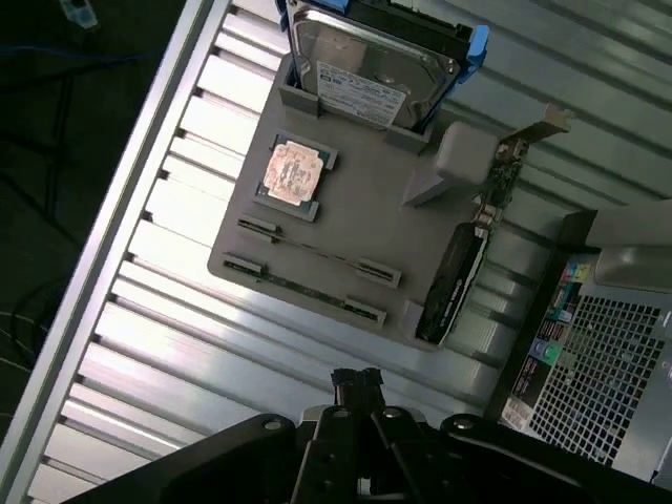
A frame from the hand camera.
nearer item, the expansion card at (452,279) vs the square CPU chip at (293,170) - the expansion card
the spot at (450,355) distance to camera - 37.0 centimetres
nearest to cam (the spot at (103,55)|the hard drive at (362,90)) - the hard drive at (362,90)
